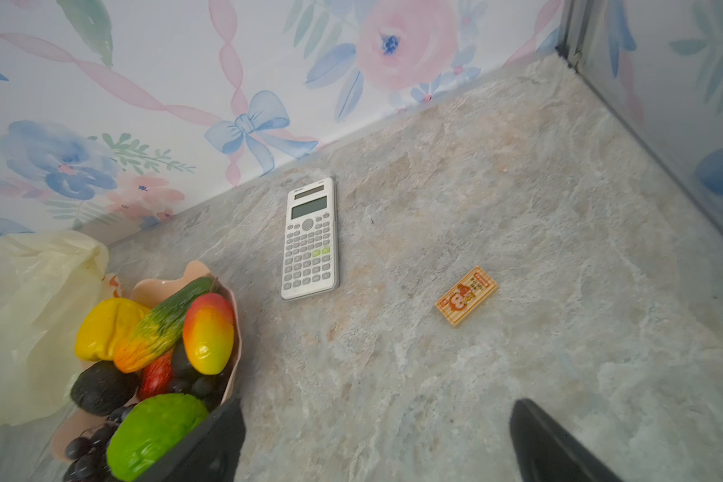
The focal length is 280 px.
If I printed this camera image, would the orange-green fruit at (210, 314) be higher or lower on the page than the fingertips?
higher

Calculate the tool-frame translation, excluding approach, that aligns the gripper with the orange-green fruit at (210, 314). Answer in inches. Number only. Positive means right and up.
[-6.6, -3.7]

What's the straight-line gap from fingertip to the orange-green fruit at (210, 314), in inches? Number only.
10.1

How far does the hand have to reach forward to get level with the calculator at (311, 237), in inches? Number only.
11.6

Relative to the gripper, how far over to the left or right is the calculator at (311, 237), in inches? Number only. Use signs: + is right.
-3.4

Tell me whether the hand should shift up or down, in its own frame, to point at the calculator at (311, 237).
down

